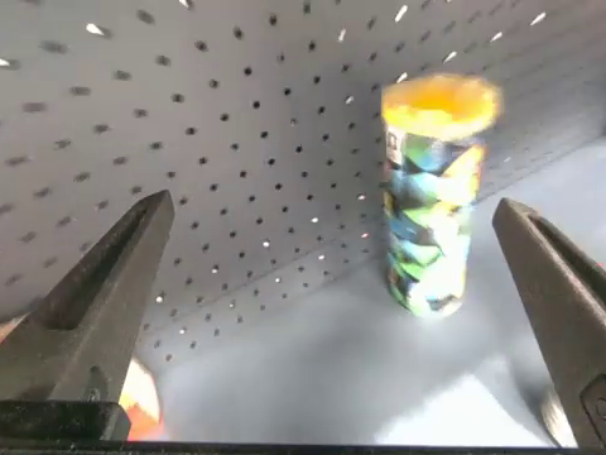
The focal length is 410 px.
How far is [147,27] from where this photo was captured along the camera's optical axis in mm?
231

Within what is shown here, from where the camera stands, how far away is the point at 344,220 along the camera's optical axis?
40.0cm

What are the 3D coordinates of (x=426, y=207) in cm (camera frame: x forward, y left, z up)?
(30.7, -9.1, 1.4)

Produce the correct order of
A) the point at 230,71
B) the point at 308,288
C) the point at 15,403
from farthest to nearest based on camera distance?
the point at 308,288 → the point at 230,71 → the point at 15,403

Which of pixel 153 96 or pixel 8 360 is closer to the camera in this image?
pixel 8 360

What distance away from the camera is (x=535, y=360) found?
1.172 feet

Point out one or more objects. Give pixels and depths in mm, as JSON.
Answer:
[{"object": "grey shelf", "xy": [313, 367], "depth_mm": 373}, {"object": "yellow-lidded chip can", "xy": [433, 216], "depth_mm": 310}]

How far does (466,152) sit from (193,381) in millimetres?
300

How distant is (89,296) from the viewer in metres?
0.088

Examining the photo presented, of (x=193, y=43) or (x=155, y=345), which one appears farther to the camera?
(x=155, y=345)

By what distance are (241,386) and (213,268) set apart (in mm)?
108

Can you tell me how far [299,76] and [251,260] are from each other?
163 millimetres

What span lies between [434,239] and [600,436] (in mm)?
252

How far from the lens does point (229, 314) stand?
0.392 meters

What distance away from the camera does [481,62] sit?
0.374 metres

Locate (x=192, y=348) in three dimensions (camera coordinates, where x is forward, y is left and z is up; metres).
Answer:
(0.392, 0.105, -0.115)

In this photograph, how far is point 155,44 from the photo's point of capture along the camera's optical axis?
23.8 centimetres

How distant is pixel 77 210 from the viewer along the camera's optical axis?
271 mm
